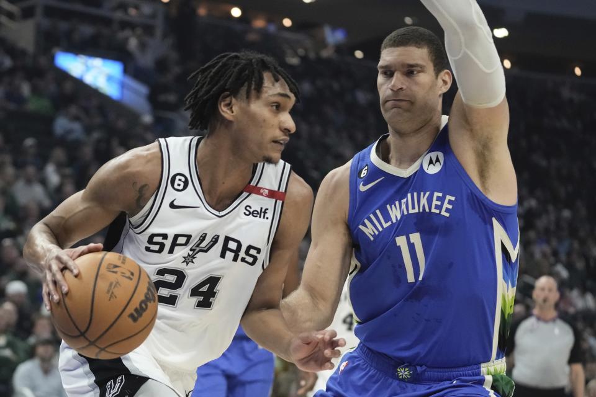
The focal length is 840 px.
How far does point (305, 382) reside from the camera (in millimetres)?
6840

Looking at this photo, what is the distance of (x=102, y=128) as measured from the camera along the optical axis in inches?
572

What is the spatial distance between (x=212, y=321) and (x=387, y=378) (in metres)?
0.95

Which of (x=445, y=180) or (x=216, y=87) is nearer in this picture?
(x=445, y=180)

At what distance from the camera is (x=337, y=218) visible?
11.6ft

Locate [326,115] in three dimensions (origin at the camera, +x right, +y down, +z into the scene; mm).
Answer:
(727, -2087, 21125)

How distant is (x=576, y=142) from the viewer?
75.1 ft

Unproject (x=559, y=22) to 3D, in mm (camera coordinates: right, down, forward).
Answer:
(6561, -4413, 21031)

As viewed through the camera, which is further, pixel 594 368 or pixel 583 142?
pixel 583 142

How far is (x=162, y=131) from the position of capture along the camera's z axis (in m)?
16.8

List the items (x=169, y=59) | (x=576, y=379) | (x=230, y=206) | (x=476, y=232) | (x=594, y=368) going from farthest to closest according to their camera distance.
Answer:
1. (x=169, y=59)
2. (x=594, y=368)
3. (x=576, y=379)
4. (x=230, y=206)
5. (x=476, y=232)

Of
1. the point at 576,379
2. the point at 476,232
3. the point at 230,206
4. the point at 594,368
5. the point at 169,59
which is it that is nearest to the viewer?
the point at 476,232

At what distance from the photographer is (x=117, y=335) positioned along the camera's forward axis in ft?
10.5

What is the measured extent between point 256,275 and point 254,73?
36.7 inches

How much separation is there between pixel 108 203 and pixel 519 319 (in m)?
5.61

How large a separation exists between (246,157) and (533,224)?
16004mm

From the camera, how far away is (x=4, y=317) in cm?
835

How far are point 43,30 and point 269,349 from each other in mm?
15908

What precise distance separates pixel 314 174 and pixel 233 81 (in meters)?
12.8

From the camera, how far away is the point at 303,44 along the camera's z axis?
24.7 m

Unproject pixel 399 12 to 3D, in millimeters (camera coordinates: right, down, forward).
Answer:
(2624, -4824, 21688)

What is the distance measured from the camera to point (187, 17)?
20844mm

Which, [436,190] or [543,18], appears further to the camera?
[543,18]
